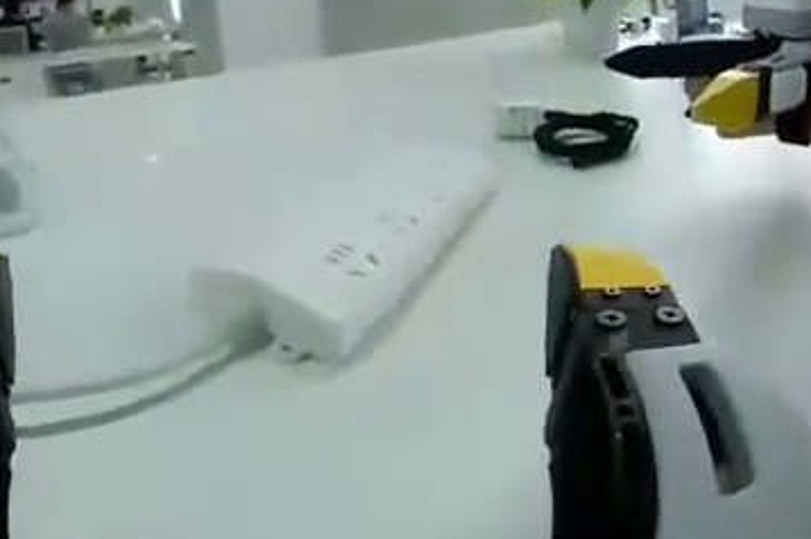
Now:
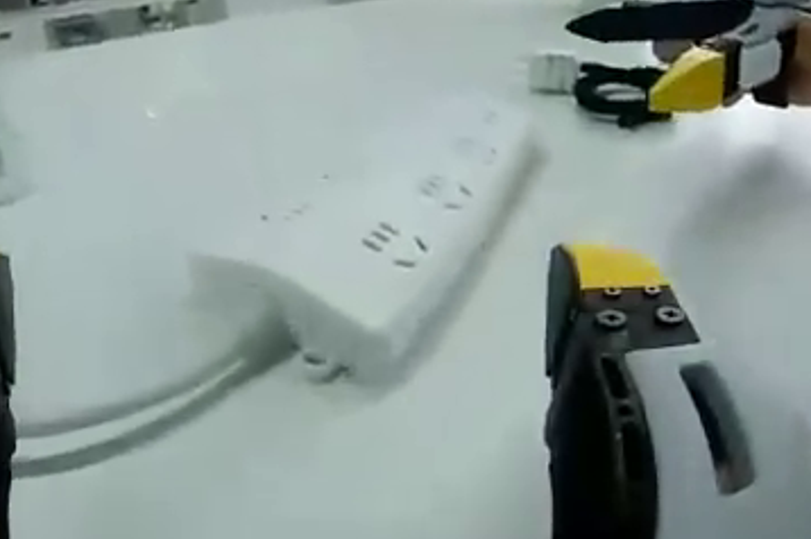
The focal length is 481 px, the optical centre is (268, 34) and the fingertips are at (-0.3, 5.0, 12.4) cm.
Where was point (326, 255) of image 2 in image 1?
[299, 267]
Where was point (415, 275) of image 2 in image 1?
[367, 283]
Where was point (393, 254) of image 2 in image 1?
[349, 267]
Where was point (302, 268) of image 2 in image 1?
[280, 277]
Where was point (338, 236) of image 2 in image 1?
[309, 253]
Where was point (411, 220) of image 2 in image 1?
[367, 242]
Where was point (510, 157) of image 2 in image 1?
[465, 194]
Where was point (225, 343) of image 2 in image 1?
[212, 334]
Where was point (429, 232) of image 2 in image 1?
[380, 251]
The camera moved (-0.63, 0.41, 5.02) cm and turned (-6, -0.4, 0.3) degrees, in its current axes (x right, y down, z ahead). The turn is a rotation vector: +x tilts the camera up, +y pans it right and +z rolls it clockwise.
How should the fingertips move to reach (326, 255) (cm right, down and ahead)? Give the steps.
Same point in image 1: (299, 267)
Lens distortion: too large to triangulate
Depth by eye ≈ 16.7 cm
Right of the camera ≈ 2.2 cm
Down from the camera ≈ 8.3 cm
Offset = (right, down, depth) − fingertips = (2.2, 8.3, 16.7) − (-0.3, 5.0, 12.4) = (2.5, 3.3, 4.3) cm
Between the fingers? no
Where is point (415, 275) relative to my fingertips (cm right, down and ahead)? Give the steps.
Same point in image 1: (367, 283)
Lens distortion: large, but it has little effect on this depth
With the camera's turn undone = (367, 283) rotated by (6, 0.4, -0.3) degrees = (367, 222)
Parallax in y = 222 − 275 = -53 px
Pixels from centre = 222 − 34 = 188 px
Depth = (focal length × move down − pixels from centre × move ahead) / parallax = (481 × 0.41 − 188 × 5.02) / (-53) = (197.21 − 943.76) / (-53) = -746.55 / (-53) = 14.1 cm
Right of the camera ≈ 4.9 cm
Down from the camera ≈ 8.0 cm
Offset = (right, down, depth) − fingertips = (4.9, 8.0, 14.1) − (-0.3, 5.0, 12.4) = (5.2, 3.0, 1.7) cm
Between the fingers? no
